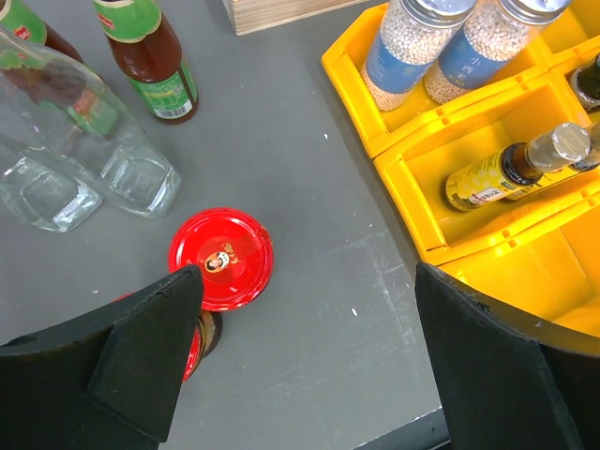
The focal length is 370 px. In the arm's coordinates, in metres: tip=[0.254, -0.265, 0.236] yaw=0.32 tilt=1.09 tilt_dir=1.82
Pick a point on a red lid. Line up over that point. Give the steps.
Red lid: pixel (223, 241)
Going straight down, the gripper lands at: (282, 291)
Gap right in the picture ≈ -0.043 m
Gap up in the picture ≈ 0.026 m
Picture right, in the arm's axes = (cos(yaw), sin(yaw)) = (cos(0.32), sin(0.32)) = (0.949, 0.315)
Picture up, in the arm's axes = (-sin(yaw), cos(yaw)) = (-0.315, 0.949)
Move = gap right * picture right + gap up * picture up = -0.043 * (0.949, 0.315) + 0.026 * (-0.315, 0.949) = (-0.049, 0.011) m
Goal = tip + move = (0.254, -0.265) + (-0.049, 0.011) = (0.205, -0.254) m
Length of the move = sqrt((-0.049)^2 + 0.011^2) = 0.050 m
Already lined up (within 0.02 m)? 0.050 >= 0.02, so no
